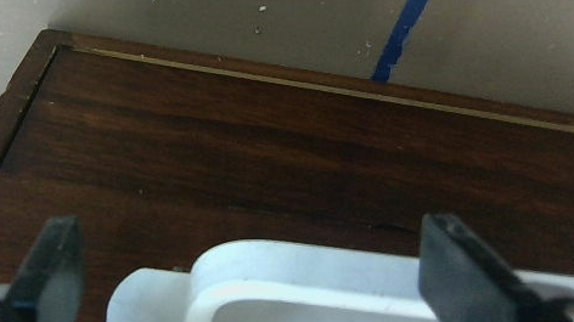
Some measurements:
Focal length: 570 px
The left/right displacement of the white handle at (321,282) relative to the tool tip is 2.1 cm right.
